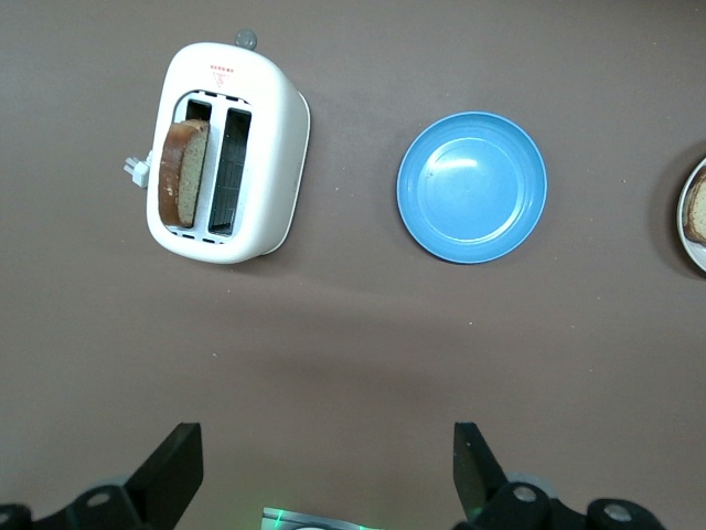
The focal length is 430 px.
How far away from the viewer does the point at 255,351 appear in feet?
2.078

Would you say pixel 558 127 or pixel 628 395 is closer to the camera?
pixel 558 127

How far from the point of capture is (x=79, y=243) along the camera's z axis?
61.7 cm

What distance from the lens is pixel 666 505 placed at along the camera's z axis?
65.0 cm

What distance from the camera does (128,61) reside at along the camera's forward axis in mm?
576

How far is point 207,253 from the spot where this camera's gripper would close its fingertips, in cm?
32.7

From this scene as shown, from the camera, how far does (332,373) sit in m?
0.635

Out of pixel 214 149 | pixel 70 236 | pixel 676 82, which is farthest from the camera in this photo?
pixel 70 236

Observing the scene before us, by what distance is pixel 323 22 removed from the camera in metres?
0.560

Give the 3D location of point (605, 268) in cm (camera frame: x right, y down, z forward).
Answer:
(35.0, -0.1, 59.7)

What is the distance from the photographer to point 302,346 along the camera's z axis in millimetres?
630

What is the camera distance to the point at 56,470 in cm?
67.8

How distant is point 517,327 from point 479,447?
0.524 metres

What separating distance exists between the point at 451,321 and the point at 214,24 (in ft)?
1.705

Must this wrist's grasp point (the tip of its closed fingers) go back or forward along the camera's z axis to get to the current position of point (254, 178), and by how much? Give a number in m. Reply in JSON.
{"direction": "forward", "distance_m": 0.268}

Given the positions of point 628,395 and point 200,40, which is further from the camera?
point 628,395

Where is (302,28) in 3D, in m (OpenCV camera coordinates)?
(-0.071, -0.319, 0.562)

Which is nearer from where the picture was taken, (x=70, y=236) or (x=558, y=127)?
(x=558, y=127)

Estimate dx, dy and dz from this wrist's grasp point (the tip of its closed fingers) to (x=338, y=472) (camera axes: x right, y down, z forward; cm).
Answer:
(-1.8, 25.1, 49.6)

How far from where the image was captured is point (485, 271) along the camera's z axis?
1.979 ft

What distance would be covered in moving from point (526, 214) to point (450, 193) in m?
0.105

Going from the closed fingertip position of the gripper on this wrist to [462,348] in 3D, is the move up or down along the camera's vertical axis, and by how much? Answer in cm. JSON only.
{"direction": "down", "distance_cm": 5.2}

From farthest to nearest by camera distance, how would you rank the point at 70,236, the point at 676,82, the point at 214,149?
the point at 70,236, the point at 676,82, the point at 214,149

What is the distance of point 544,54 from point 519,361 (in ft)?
1.383

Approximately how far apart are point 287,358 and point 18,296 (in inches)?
16.27

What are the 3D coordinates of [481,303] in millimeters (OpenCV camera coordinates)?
(178, 48, 611)

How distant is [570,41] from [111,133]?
63.1cm
